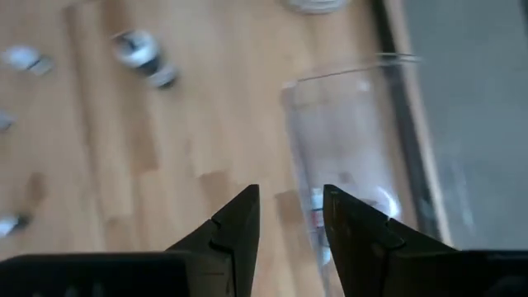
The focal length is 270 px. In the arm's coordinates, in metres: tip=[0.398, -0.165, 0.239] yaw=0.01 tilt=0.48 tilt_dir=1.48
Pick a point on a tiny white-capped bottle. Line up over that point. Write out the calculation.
Tiny white-capped bottle: at (22, 57)
Spot straight below the gripper: (263, 184)
Offset right in the image: about -0.277 m
Offset up in the image: about 0.142 m
Image right, in the arm's axes = (cos(yaw), sin(yaw)) = (cos(0.01), sin(0.01)) = (1.000, 0.010)
Image up, in the arm's axes = (-sin(yaw), cos(yaw)) = (-0.010, 1.000)
Move = offset right * image right + offset up * image up = -0.277 * (1.000, 0.010) + 0.142 * (-0.010, 1.000) = (-0.278, 0.139) m
Target = tip + move = (0.398, -0.165) + (-0.278, 0.139) = (0.120, -0.026) m
Length of the move = sqrt((-0.278)^2 + 0.139^2) = 0.311 m
Lined up to begin with (within 0.02 m)? 0.311 >= 0.02, so no
